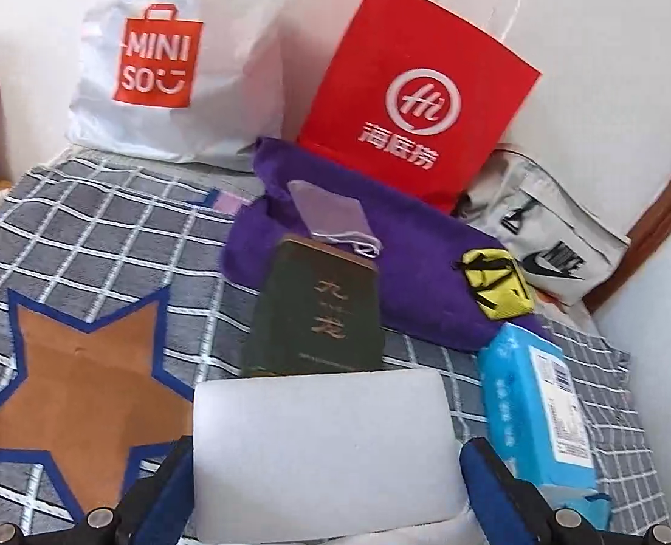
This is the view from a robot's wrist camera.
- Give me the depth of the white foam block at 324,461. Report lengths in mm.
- 93mm
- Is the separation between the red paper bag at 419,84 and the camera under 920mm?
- yep
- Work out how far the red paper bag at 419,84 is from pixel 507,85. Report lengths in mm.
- 109mm
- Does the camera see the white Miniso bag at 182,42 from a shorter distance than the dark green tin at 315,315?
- nope
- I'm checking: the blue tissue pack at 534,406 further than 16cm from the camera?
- yep
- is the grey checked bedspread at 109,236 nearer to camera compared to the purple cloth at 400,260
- yep
